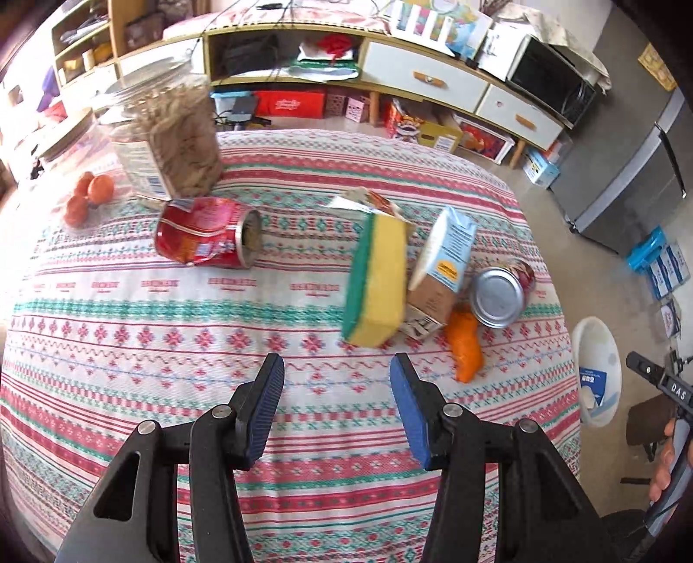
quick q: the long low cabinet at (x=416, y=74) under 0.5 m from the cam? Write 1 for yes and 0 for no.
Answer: 0
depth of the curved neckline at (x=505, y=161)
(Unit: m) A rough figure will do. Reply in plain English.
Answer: This image doesn't seem to have a curved neckline in it.
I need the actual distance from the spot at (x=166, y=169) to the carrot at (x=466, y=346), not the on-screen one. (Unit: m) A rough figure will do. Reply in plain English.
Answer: That's roughly 0.30 m.
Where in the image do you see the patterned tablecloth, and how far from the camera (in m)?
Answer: (x=129, y=329), 0.17 m
